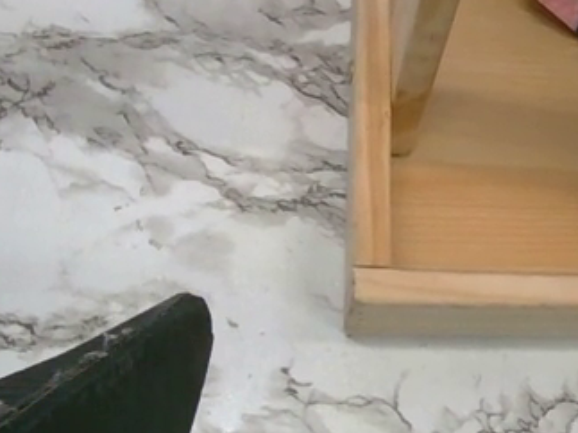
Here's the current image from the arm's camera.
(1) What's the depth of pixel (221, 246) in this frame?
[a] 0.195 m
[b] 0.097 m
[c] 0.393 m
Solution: c
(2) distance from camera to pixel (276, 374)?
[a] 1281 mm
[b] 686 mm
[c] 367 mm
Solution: c
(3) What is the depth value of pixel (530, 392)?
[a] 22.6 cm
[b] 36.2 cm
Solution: b
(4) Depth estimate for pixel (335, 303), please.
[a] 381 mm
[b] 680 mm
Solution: a
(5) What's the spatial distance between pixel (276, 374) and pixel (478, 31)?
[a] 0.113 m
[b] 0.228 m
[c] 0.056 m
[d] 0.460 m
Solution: b
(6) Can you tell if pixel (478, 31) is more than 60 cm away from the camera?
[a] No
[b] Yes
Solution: a
